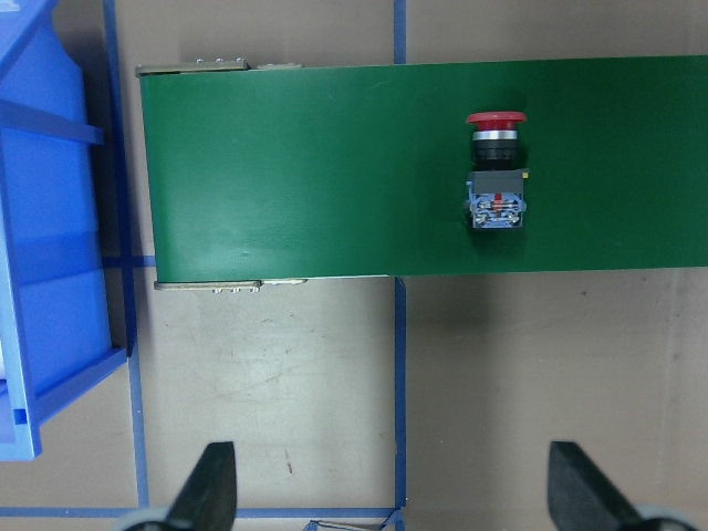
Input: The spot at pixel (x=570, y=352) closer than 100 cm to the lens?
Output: Yes.
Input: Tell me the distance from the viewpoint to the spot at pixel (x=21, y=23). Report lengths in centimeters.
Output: 33.8
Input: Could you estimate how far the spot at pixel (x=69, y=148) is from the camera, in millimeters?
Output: 397
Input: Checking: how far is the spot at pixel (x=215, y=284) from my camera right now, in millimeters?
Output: 381
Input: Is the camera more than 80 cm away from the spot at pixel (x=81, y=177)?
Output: No.
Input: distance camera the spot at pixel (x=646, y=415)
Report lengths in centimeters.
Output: 46.5
